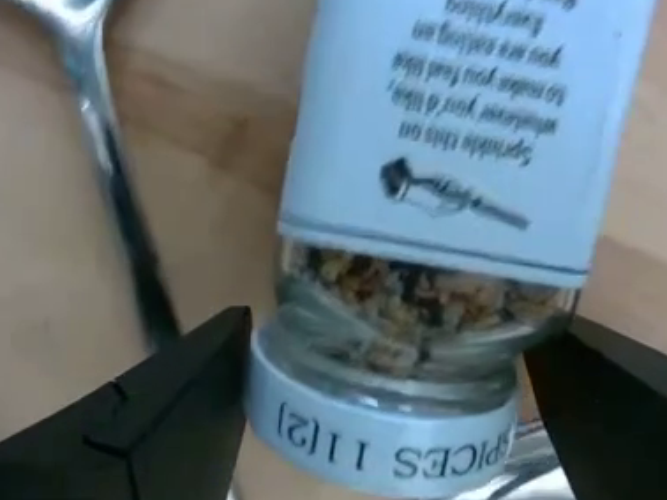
**Question:** How far in front of the tool tip does the spoon at (87, 30) sit along the approach axis, ignoring sideways offset in centimetres?
**Answer:** 1.1 cm

**Question:** hmm, the spoon at (87, 30)... left of my hand or right?
**Answer:** left

**Question:** Quick one: depth of the grey lid at (385, 437) in centimetres?
**Answer:** 7.8 cm

**Question:** Please state the horizontal and vertical adjustment that aligns the gripper's axis with the spice jar at (464, 135). Measure in centimetres.
**Answer:** 0.4 cm to the right, then 4.3 cm up

**Question:** sideways move needed to align with the grey lid at (385, 437) in centimetres?
**Answer:** 0.5 cm to the left

